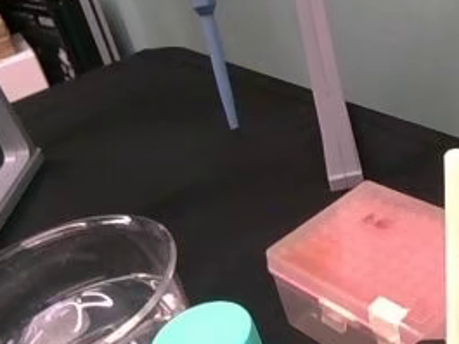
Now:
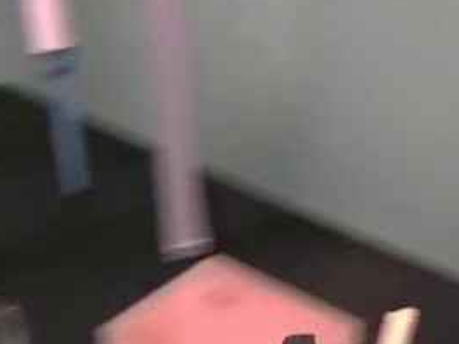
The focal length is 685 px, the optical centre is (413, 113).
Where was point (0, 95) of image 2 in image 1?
[167, 56]
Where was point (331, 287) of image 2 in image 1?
out of view
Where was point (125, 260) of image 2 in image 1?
[287, 194]
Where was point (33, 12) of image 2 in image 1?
out of view
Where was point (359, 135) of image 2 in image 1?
out of view
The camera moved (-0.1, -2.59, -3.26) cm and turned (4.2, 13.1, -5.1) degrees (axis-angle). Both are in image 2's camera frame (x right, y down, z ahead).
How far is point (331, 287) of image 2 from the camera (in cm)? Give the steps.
In image 1: out of view, so can't triangulate
Depth: about 49.8 cm
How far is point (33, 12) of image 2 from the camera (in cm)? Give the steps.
In image 1: out of view, so can't triangulate
Depth: about 43.6 cm
